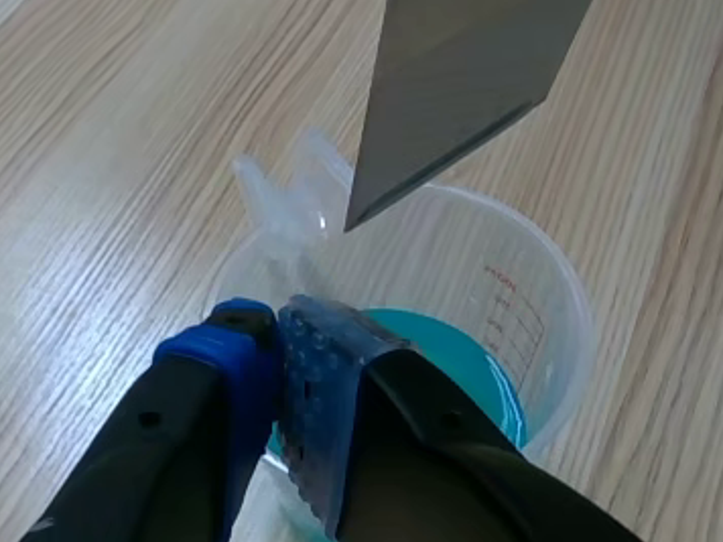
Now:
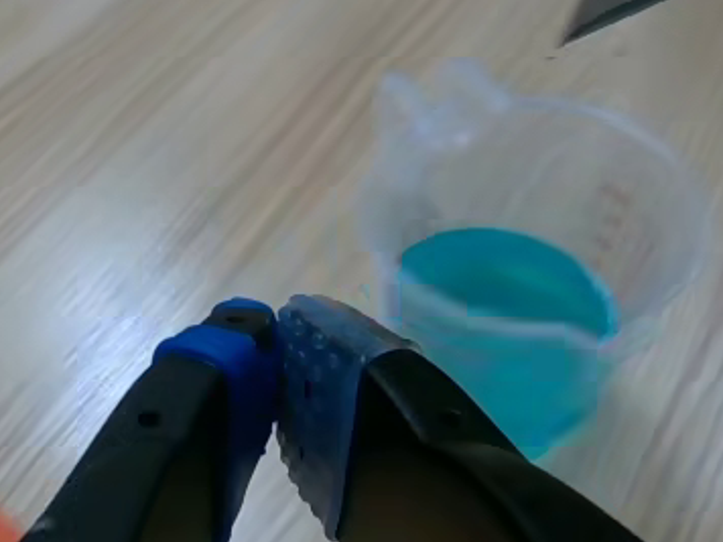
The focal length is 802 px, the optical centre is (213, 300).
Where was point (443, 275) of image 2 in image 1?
hidden
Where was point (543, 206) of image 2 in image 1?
[428, 284]
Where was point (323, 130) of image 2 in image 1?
[204, 190]
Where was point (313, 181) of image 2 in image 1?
[196, 252]
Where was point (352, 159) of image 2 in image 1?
[236, 220]
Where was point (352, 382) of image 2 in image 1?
on the gripper
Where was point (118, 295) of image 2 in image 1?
out of view
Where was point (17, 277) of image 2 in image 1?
out of view
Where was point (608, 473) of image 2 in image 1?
out of view
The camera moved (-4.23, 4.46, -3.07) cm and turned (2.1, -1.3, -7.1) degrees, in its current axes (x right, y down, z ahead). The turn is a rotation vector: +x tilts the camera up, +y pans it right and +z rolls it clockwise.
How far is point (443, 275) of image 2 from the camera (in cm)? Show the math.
Same point in image 1: hidden, so can't triangulate
Depth by eye ~ 28.3 cm
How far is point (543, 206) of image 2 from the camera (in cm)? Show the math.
Same point in image 1: (428, 284)
Lens distortion: small
Corrected for the turn = (428, 284) rotated by (-2.1, 1.3, 7.1) degrees = (446, 341)
Disparity in y = 341 - 206 = 135 px
Pixels from centre = 341 - 300 = 41 px
Depth = (focal length * move down - pixels from centre * move ahead) / disparity = (802 * 4.46 - 41 * (-3.07)) / 135 = (3576.92 - (-125.87)) / 135 = 3702.79 / 135 = 27.4 cm
